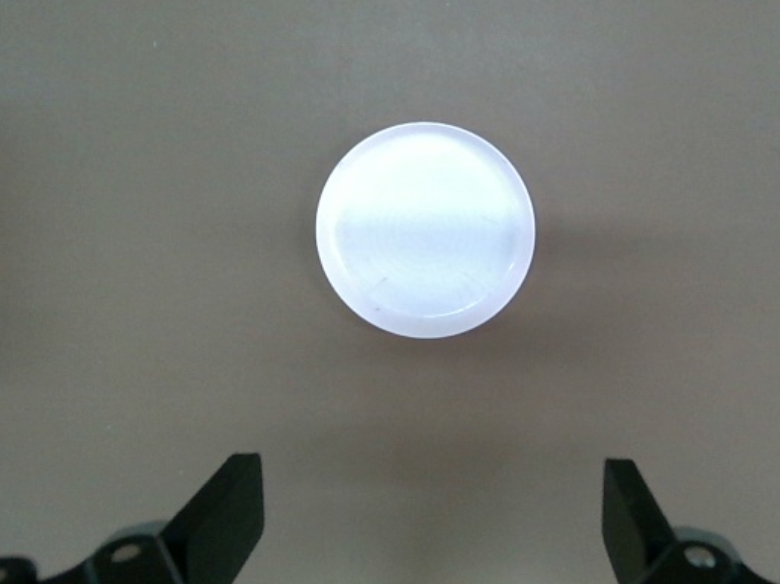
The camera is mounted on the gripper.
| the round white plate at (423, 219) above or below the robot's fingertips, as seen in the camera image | above |
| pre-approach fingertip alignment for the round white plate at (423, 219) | 31 millimetres left, then 55 millimetres up |
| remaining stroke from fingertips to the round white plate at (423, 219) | 347 millimetres |
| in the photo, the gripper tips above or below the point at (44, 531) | above |
